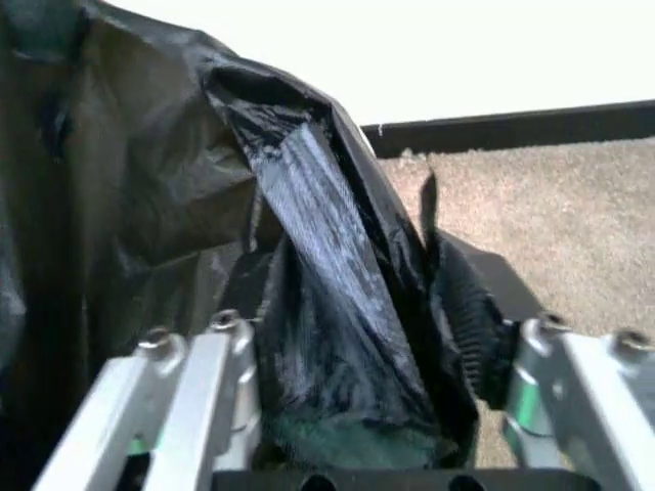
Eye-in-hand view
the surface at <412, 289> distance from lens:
11.0 cm
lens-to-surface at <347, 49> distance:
47.5 cm
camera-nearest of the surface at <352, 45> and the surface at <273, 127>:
the surface at <273, 127>
